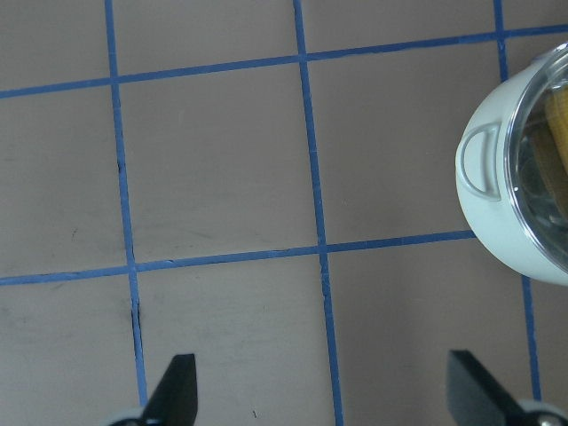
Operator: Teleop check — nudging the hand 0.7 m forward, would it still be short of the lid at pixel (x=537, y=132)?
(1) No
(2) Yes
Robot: 1
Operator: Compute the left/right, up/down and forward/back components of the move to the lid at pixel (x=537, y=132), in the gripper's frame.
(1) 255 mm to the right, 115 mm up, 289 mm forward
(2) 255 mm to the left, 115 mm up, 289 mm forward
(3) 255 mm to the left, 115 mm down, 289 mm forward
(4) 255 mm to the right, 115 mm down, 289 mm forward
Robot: 1
